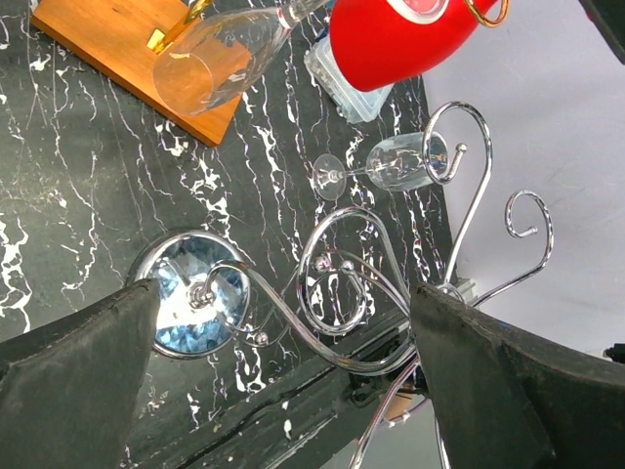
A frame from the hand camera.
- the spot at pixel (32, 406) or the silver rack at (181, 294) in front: spot at pixel (32, 406)
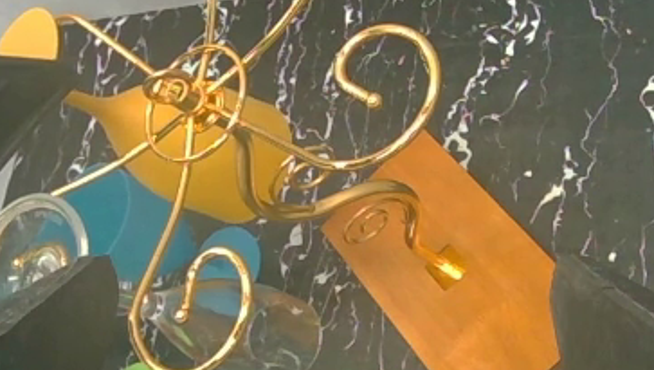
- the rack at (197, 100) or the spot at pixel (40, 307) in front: spot at pixel (40, 307)
